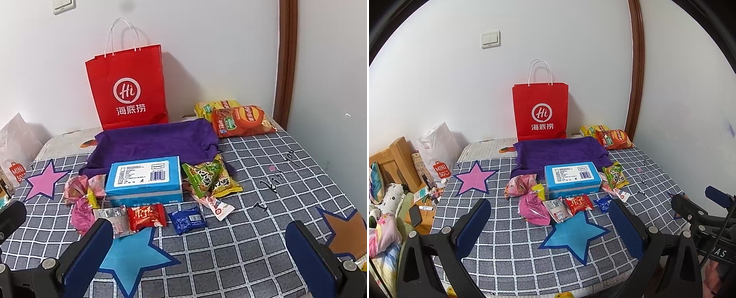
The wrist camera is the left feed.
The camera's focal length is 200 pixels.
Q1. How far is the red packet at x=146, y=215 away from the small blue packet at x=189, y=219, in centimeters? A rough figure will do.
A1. 8 cm

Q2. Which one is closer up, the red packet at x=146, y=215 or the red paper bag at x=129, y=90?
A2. the red packet

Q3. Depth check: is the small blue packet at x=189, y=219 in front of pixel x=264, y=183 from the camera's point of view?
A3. yes

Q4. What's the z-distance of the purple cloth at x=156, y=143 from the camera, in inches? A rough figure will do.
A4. 24 in

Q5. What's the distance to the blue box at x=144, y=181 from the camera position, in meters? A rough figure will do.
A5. 0.39 m

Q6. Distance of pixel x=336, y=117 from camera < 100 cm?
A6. yes

